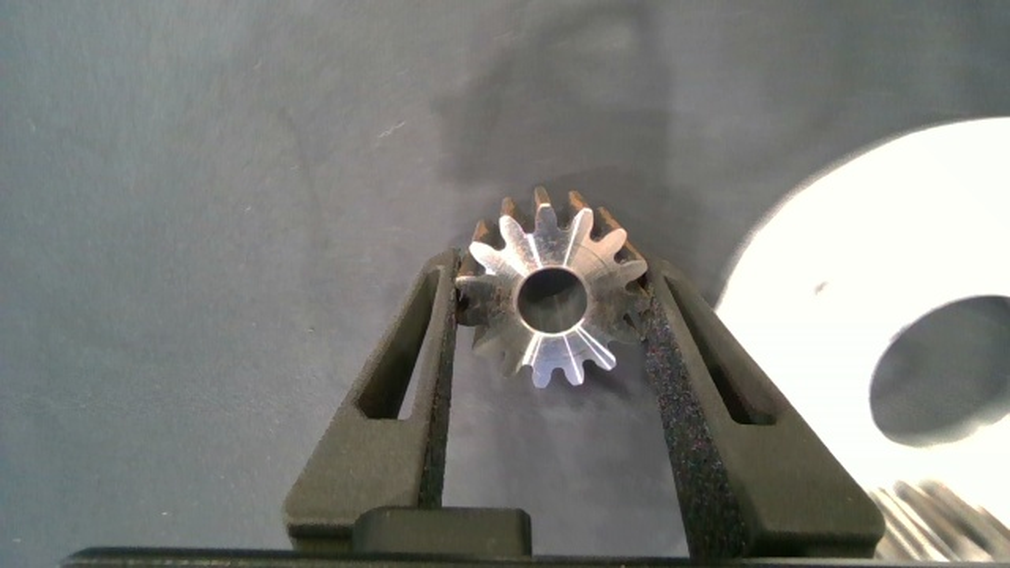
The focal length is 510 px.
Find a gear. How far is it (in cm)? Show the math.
Pixel: (562, 262)
Opposite edges: (536, 385), (558, 221)
Apparent size = √((558 − 536)² + (385 − 221)²) = 165 px
True size ≈ 4.0 cm
Depth = focal length × true size / apparent size = 510 × 4.0 / 165 = 12.4 cm
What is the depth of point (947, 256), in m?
0.13
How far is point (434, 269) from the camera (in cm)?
11.5
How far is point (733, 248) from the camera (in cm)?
14.2
